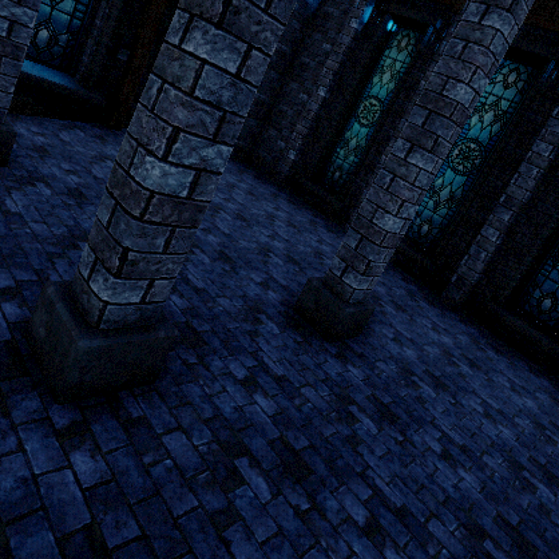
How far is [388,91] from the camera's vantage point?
10.4 meters

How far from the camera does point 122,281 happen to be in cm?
286

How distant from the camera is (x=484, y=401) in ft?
19.0

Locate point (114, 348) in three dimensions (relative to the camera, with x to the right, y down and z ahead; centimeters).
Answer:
(-107, 42, 303)

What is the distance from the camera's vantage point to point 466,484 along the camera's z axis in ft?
13.5

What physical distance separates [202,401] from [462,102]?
3923mm

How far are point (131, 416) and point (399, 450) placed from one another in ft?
7.89

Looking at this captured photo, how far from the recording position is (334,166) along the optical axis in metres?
11.5

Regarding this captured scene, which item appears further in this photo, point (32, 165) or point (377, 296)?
point (377, 296)

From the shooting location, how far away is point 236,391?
3.89 meters

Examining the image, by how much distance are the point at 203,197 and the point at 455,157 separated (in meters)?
8.26

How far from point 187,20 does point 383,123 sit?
884cm

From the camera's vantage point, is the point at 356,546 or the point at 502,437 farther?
the point at 502,437

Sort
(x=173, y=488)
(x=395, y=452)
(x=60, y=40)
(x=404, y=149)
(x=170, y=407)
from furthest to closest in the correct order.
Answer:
(x=60, y=40) → (x=404, y=149) → (x=395, y=452) → (x=170, y=407) → (x=173, y=488)

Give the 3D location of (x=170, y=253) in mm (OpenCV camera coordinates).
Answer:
(-718, -196, 2957)

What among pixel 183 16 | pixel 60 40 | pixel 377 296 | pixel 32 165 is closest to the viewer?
pixel 183 16

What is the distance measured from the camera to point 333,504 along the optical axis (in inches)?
130

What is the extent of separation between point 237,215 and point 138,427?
545cm

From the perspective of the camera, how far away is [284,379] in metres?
4.33

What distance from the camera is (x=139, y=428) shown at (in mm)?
3167

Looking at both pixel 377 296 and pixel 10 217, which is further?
pixel 377 296

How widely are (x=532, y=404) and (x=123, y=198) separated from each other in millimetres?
6522

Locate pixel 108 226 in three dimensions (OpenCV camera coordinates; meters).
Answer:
(-1.08, -0.36, 2.84)
